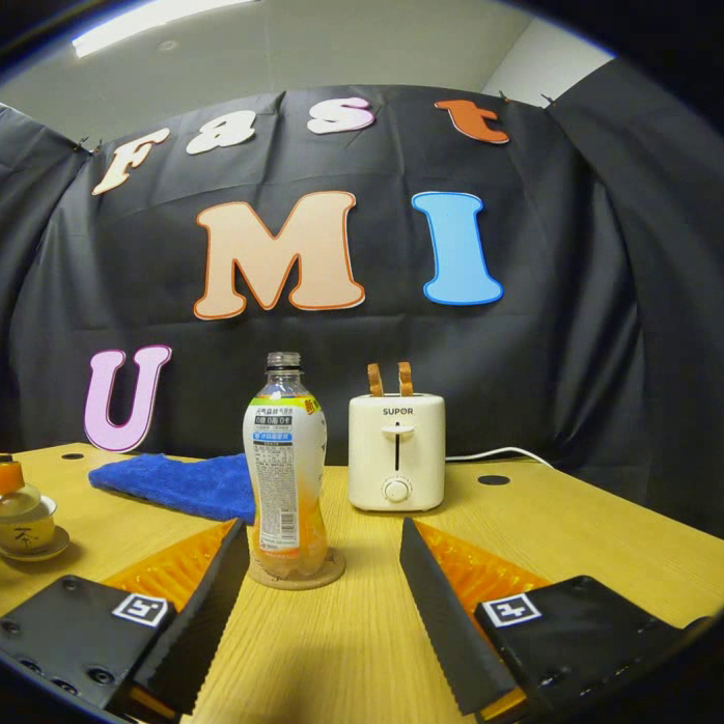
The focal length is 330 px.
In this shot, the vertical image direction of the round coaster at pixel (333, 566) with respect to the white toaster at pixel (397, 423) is down.
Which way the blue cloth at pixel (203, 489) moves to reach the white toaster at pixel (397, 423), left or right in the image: right.
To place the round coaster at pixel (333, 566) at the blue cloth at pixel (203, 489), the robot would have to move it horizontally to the left in the image.
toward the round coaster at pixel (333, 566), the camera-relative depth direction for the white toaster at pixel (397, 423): closer
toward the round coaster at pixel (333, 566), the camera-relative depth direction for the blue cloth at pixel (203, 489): closer
